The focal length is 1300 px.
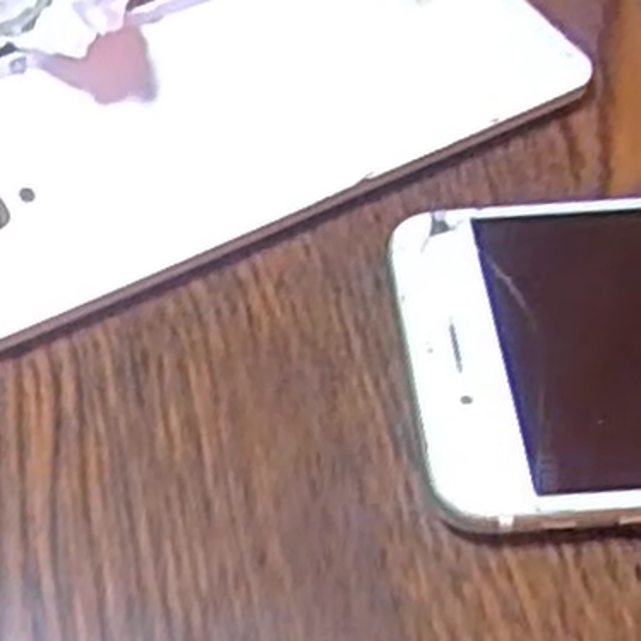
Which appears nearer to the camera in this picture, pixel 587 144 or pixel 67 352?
pixel 67 352

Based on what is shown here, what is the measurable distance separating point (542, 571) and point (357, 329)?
55mm

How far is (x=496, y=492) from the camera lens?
214mm

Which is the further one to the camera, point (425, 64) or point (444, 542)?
point (425, 64)

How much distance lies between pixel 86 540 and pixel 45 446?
2.1cm

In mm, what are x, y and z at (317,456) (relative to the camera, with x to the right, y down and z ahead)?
(-1, 23, 226)

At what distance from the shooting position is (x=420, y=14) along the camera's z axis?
0.984 ft

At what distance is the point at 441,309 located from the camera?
23.6cm

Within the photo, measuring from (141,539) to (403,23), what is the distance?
0.471 ft

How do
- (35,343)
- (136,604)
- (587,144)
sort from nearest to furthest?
(136,604) < (35,343) < (587,144)

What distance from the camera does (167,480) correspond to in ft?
0.734

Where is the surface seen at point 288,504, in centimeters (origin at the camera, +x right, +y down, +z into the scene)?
(-0.5, 3.0, 21.9)

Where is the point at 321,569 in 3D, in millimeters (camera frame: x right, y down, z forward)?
(0, 39, 212)

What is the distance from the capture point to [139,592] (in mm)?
212

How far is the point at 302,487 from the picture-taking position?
8.71 inches

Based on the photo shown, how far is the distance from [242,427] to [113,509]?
0.026m

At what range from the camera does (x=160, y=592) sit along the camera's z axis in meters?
0.212

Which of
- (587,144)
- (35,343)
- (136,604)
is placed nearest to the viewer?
(136,604)

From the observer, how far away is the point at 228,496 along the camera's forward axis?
0.721 feet

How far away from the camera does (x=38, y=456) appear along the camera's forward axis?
227 millimetres

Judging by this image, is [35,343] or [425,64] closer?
[35,343]

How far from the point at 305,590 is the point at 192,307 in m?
0.062

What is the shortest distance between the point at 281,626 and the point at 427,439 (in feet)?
0.128
